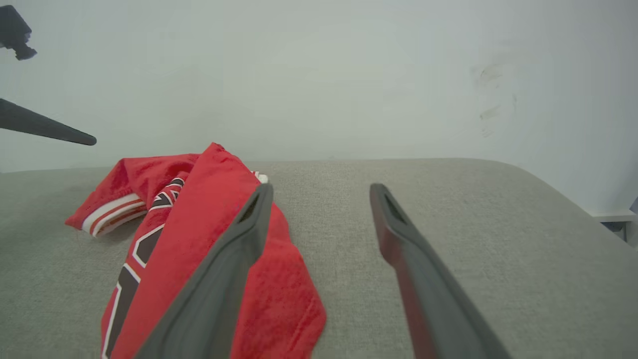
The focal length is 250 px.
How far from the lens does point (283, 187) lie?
0.324 meters

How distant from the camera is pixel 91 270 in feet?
0.701

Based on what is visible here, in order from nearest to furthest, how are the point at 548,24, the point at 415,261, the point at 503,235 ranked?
the point at 415,261 → the point at 503,235 → the point at 548,24

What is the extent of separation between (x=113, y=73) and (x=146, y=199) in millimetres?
462

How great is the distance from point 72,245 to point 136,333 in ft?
0.586

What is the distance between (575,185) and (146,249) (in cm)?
93.6

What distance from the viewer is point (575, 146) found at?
22.41 inches

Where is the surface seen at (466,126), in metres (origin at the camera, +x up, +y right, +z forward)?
(0.115, 0.341, 0.549)

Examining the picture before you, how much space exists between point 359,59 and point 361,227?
14.99 inches

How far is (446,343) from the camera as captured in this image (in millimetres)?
52

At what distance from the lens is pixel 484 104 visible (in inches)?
20.66

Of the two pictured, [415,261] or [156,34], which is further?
[156,34]

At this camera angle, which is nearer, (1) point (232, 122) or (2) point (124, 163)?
(2) point (124, 163)

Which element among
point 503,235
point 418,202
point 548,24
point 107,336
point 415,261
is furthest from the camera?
point 548,24

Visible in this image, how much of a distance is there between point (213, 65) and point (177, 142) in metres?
0.219

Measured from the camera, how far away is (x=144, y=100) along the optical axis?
55.1 cm

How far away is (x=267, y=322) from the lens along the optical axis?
0.519 feet

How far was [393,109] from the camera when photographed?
53.8 cm

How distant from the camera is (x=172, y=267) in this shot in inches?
6.96

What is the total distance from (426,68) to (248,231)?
1.766 feet

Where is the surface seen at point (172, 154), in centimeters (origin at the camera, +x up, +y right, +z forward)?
(5.8, -37.1, 61.5)

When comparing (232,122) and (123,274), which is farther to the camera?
(232,122)

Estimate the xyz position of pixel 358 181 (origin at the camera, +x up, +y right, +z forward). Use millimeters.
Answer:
(-6, 56, 335)
